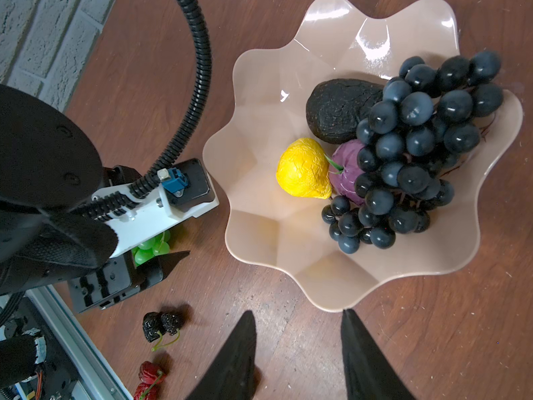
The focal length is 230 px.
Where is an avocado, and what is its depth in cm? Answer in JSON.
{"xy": [341, 100], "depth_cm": 19.6}
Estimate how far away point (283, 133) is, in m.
0.264
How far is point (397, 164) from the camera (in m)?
0.150
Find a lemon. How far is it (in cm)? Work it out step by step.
Location: (303, 166)
Endpoints: (303, 196), (307, 138)
Size in pixels = sqrt((307 - 303)**2 + (196 - 138)**2) = 58 px
True size ~ 5.3 cm
Depth = focal length * true size / size in pixels = 230 * 5.3 / 58 = 21.0 cm
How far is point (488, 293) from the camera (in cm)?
19.4
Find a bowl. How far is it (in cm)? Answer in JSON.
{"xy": [343, 43], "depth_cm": 22.4}
